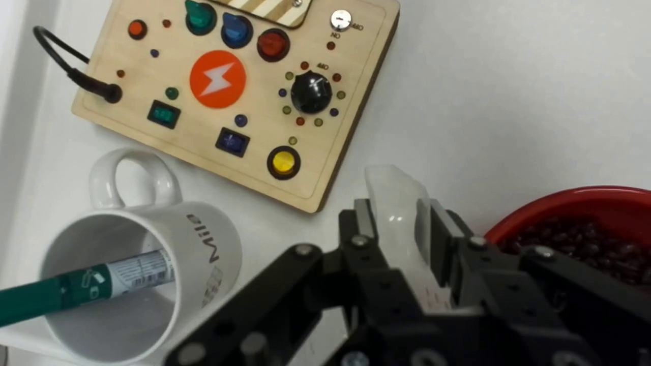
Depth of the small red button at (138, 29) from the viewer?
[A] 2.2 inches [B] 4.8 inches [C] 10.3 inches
[C]
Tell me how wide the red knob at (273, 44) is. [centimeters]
2.2 centimeters
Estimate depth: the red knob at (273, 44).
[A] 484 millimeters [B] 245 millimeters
[B]
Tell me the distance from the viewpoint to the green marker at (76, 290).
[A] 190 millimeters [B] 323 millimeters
[A]
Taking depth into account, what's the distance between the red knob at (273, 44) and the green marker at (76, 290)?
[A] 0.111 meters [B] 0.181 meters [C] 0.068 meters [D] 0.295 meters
[B]
